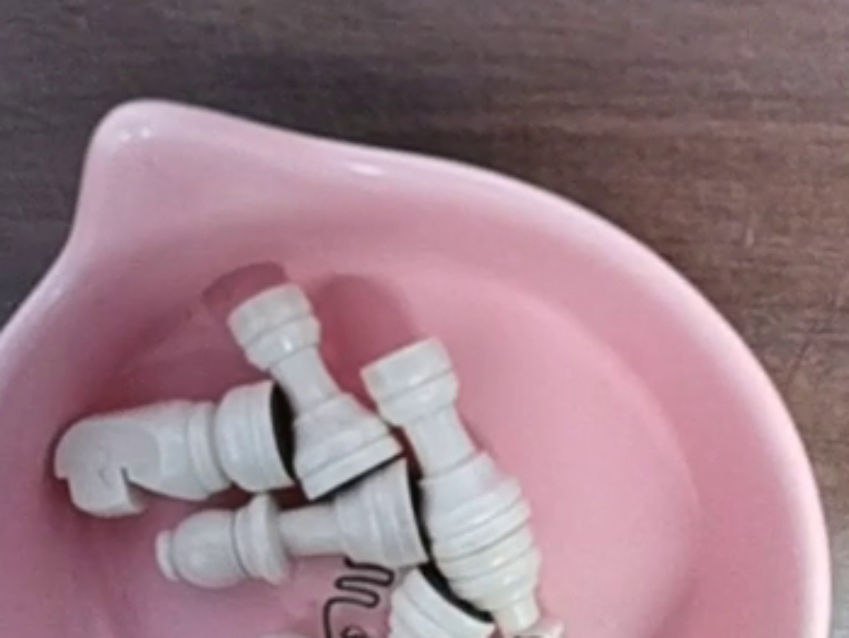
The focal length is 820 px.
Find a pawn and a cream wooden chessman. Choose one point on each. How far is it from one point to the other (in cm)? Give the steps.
Pawn: pixel (344, 441), depth ≈ 11.6 cm
Cream wooden chessman: pixel (169, 449), depth ≈ 11.6 cm
Offset across the image ≈ 2.7 cm
Depth offset = 11.6 − 11.6 = 0.0 cm
Straight-line distance = √(offset across the image² + depth offset²) = √(2.7² + 0.0²) = 2.7 cm
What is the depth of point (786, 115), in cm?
14.7
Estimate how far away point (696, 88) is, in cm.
14.8
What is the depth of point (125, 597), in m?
0.126
